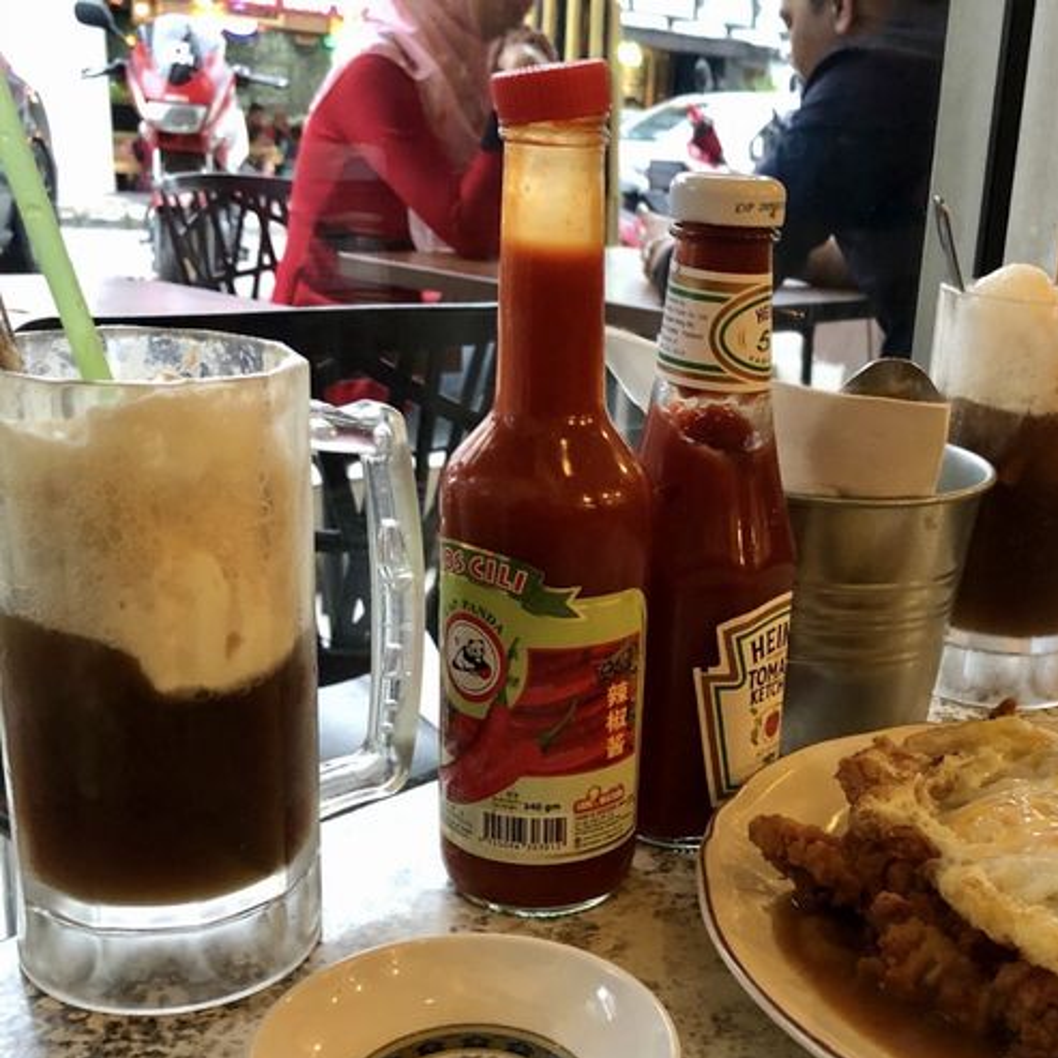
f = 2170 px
distance from camera to the white bottle cap located at (728, 200)?
60.6 centimetres.
Check whether the red bottle cap located at (552, 93) lies at a greater depth than the tall glass of iced drink located at (1046, 477). Write 1 for yes and 0 for no.
0
From the camera's point of view, which is nearer: the surface at (973, 1009) or the surface at (810, 569)?
The surface at (973, 1009).
Camera-to-stainless steel spoon located at (893, 380) range?
77.2 centimetres.
Which is more close to camera, the surface at (889, 647) or the surface at (119, 582)?
The surface at (119, 582).
